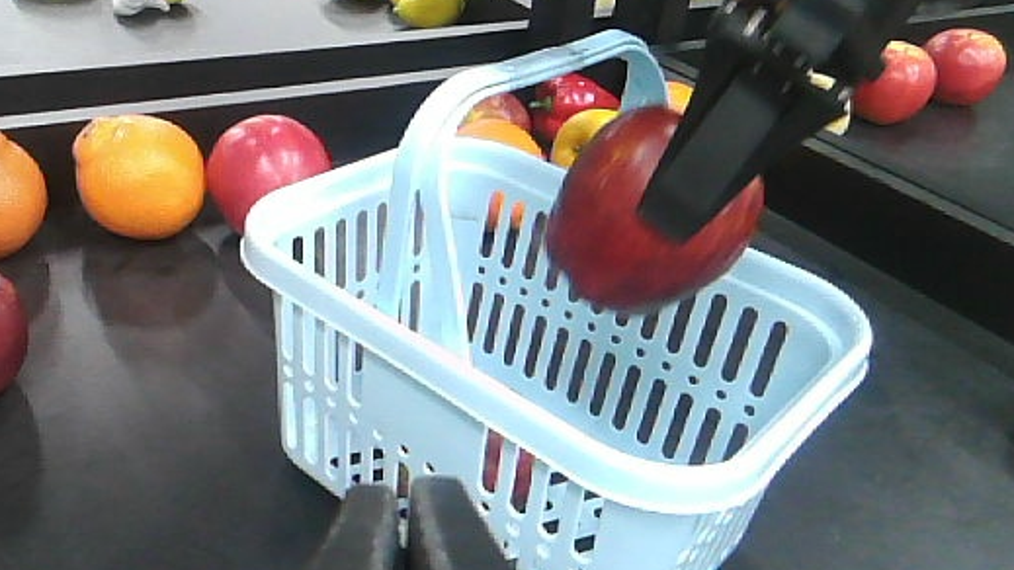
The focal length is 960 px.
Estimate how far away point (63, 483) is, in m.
0.525
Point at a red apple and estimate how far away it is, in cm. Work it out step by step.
Pixel: (970, 57)
Edges: (962, 29), (974, 102)
Size in the image = sqrt((974 - 962)**2 + (102 - 29)**2) = 74 px
Physical size ~ 9.0 cm
Distance = focal length * physical size / size in the image = 960 * 9.0 / 74 = 116.8 cm
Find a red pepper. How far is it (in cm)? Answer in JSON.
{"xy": [563, 96], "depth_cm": 93.6}
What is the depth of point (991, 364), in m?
0.711
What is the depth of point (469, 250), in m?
0.601
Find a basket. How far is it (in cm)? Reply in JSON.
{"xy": [458, 311], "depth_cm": 38.8}
